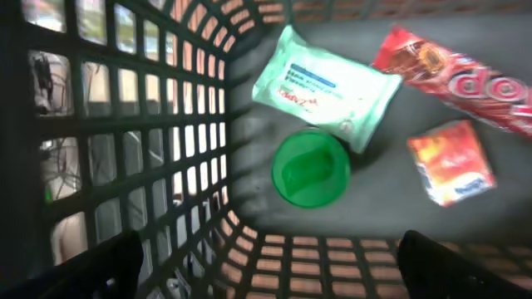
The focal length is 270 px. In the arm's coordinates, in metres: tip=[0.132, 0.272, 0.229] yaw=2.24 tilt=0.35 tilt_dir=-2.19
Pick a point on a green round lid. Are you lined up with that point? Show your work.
Green round lid: at (311, 169)
Going straight down, the gripper lands at: (283, 171)
Offset right in the picture ≈ 0.022 m
Offset up in the picture ≈ 0.003 m
Picture right, in the arm's axes = (cos(yaw), sin(yaw)) = (cos(2.24), sin(2.24)) = (-0.620, 0.784)
Picture up, in the arm's axes = (-sin(yaw), cos(yaw)) = (-0.784, -0.620)
Move = offset right × picture right + offset up × picture up = 0.022 × (-0.620, 0.784) + 0.003 × (-0.784, -0.620) = (-0.016, 0.015) m
Goal = tip + move = (0.132, 0.272) + (-0.016, 0.015) = (0.116, 0.287) m
Distance to move = √((-0.016)² + 0.015²) = 0.022 m
Lined up (within 0.02 m)? 0.022 ≥ 0.02, so no
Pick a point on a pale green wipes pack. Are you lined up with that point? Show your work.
Pale green wipes pack: at (324, 84)
Going straight down, the gripper lands at: (283, 171)
Offset right in the picture ≈ 0.036 m
Offset up in the picture ≈ 0.078 m
Picture right, in the arm's axes = (cos(yaw), sin(yaw)) = (cos(2.24), sin(2.24)) = (-0.620, 0.784)
Picture up, in the arm's axes = (-sin(yaw), cos(yaw)) = (-0.784, -0.620)
Move = offset right × picture right + offset up × picture up = 0.036 × (-0.620, 0.784) + 0.078 × (-0.784, -0.620) = (-0.083, -0.020) m
Goal = tip + move = (0.132, 0.272) + (-0.083, -0.020) = (0.049, 0.252) m
Distance to move = √((-0.083)² + (-0.020)²) = 0.085 m
Lined up (within 0.02 m)? 0.085 ≥ 0.02, so no
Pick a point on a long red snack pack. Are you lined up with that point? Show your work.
Long red snack pack: at (458, 75)
Going straight down, the gripper lands at: (283, 171)
Offset right in the picture ≈ 0.166 m
Offset up in the picture ≈ 0.088 m
Picture right, in the arm's axes = (cos(yaw), sin(yaw)) = (cos(2.24), sin(2.24)) = (-0.620, 0.784)
Picture up, in the arm's axes = (-sin(yaw), cos(yaw)) = (-0.784, -0.620)
Move = offset right × picture right + offset up × picture up = 0.166 × (-0.620, 0.784) + 0.088 × (-0.784, -0.620) = (-0.172, 0.076) m
Goal = tip + move = (0.132, 0.272) + (-0.172, 0.076) = (-0.040, 0.348) m
Distance to move = √((-0.172)² + 0.076²) = 0.188 m
Lined up (within 0.02 m)? 0.188 ≥ 0.02, so no
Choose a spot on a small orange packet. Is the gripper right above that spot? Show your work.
Small orange packet: at (452, 160)
Going straight down, the gripper lands at: (283, 171)
Offset right in the picture ≈ 0.160 m
Offset up in the picture ≈ 0.004 m
Picture right, in the arm's axes = (cos(yaw), sin(yaw)) = (cos(2.24), sin(2.24)) = (-0.620, 0.784)
Picture up, in the arm's axes = (-sin(yaw), cos(yaw)) = (-0.784, -0.620)
Move = offset right × picture right + offset up × picture up = 0.160 × (-0.620, 0.784) + 0.004 × (-0.784, -0.620) = (-0.102, 0.123) m
Goal = tip + move = (0.132, 0.272) + (-0.102, 0.123) = (0.030, 0.395) m
Distance to move = √((-0.102)² + 0.123²) = 0.160 m
Lined up (within 0.02 m)? 0.160 ≥ 0.02, so no
